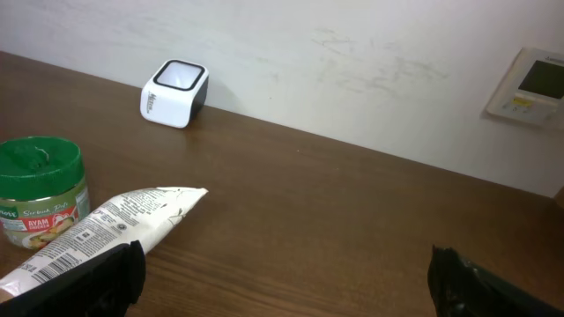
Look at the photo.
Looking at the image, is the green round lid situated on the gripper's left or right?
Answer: left
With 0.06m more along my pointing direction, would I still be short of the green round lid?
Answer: yes
